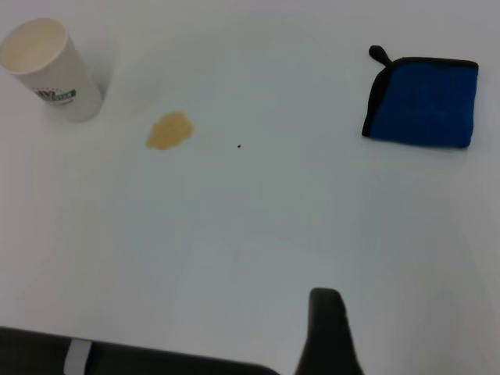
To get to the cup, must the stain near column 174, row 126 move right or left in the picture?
Left.

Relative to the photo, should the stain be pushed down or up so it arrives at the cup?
Up.

